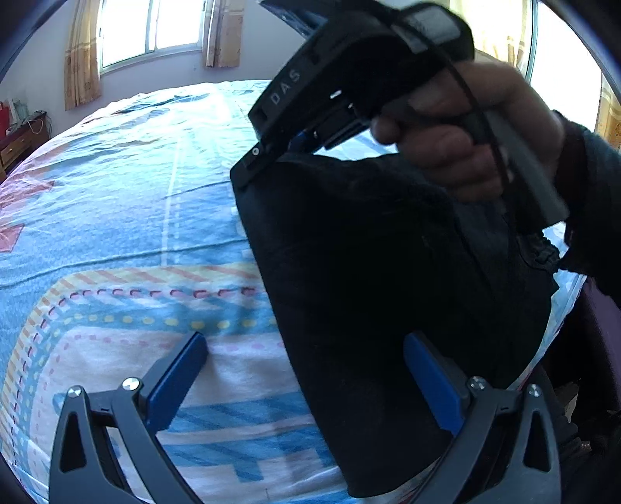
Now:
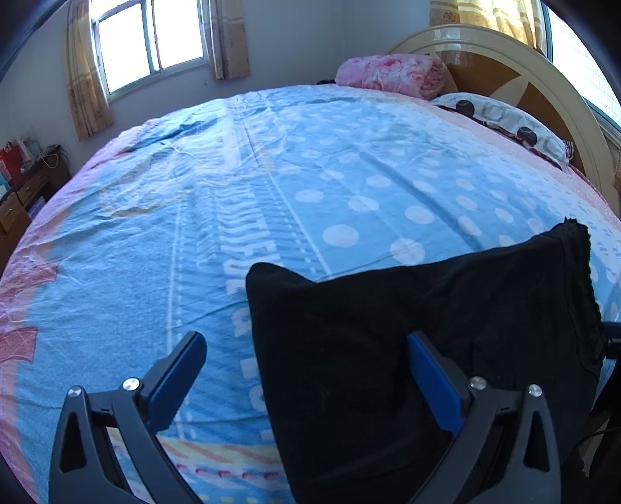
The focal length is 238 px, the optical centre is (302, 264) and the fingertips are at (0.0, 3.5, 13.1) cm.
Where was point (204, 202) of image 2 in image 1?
[203, 135]
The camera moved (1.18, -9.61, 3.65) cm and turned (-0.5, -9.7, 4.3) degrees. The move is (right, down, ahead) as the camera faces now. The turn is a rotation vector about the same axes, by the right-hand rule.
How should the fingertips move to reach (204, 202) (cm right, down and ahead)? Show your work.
In image 1: (203, 135)
Lens distortion: too large to triangulate
Depth: about 25.3 cm
Right of the camera: about -11.4 cm
Down from the camera: about -7.2 cm
From the fingertips = (right, down, depth) - fingertips = (-11.4, -7.2, 25.3) - (0.0, 3.5, 13.1) = (-11.4, -10.7, 12.2) cm
If I closed now, would that point be between the fingertips? no
